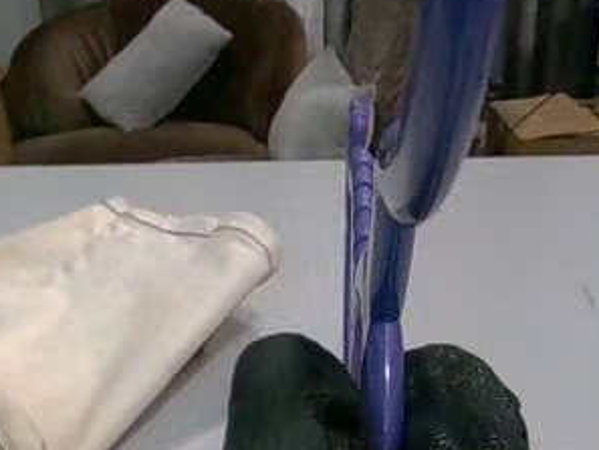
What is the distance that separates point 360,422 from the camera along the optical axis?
7.7 cm

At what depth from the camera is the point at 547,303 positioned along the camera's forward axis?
42.0 centimetres

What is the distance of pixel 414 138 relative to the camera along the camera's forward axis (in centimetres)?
6.3

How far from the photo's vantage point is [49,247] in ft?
1.399

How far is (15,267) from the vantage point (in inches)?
16.12

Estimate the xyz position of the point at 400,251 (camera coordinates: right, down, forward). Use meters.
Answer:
(0.009, 0.003, 0.076)

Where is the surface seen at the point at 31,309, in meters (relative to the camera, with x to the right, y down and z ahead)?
(-0.117, 0.038, 0.356)

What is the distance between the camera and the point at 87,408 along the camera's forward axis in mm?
307

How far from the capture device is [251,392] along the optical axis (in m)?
0.083

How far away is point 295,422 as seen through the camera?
0.242 feet

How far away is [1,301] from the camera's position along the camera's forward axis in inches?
14.37
